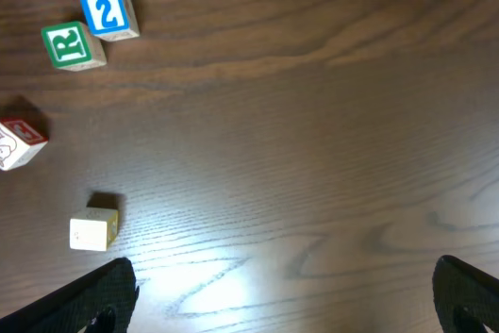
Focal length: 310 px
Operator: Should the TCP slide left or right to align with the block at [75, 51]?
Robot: left
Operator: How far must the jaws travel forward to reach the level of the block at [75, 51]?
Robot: 18.0 cm
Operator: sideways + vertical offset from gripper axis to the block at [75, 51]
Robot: left 16.0 cm; up 5.6 cm
